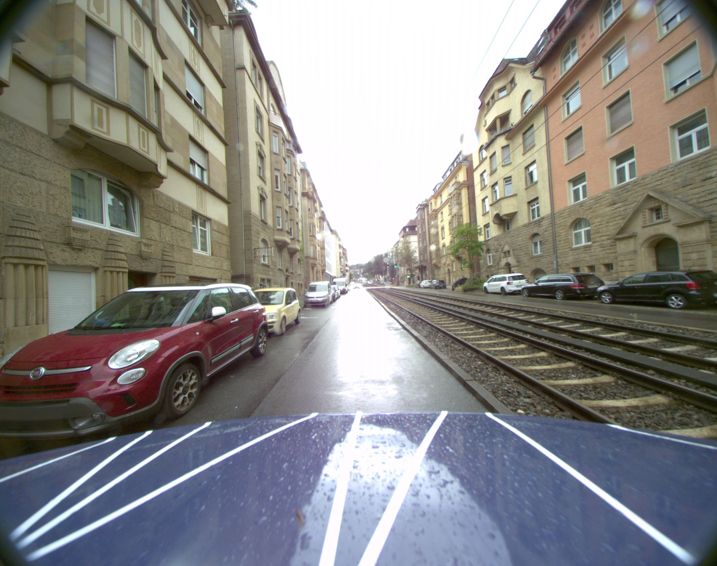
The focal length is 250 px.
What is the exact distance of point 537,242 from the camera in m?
23.0

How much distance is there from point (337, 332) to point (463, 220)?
35.2 metres

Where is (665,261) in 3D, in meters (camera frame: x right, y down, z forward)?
(16.80, -1.34, 13.84)

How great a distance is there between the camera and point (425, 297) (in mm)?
24016

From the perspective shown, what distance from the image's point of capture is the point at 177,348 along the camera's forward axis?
3.11 metres

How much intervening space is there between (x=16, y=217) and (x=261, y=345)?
5.45 metres

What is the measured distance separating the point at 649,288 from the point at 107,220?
1920 cm

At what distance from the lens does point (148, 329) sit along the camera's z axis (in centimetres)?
442

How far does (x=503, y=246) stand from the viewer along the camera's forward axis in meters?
28.0

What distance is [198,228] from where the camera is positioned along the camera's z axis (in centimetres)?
1125

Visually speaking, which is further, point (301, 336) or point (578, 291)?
point (578, 291)

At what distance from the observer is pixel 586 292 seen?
1381 centimetres

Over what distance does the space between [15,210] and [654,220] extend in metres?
24.8

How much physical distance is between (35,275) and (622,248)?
24.8 meters

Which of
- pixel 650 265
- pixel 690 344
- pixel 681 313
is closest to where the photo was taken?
pixel 690 344

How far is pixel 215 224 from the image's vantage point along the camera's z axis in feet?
39.8

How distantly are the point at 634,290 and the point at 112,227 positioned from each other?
1949 centimetres

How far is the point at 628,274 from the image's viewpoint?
14918 mm

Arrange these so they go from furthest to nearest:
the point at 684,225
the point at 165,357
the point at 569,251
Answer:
the point at 569,251 > the point at 684,225 > the point at 165,357

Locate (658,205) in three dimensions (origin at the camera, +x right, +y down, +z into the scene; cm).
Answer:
(1581, -425, 1332)

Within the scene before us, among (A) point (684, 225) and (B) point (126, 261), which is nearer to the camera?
(B) point (126, 261)

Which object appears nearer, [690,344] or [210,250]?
[690,344]

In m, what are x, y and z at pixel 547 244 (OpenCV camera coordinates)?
(15.97, -3.46, 21.38)
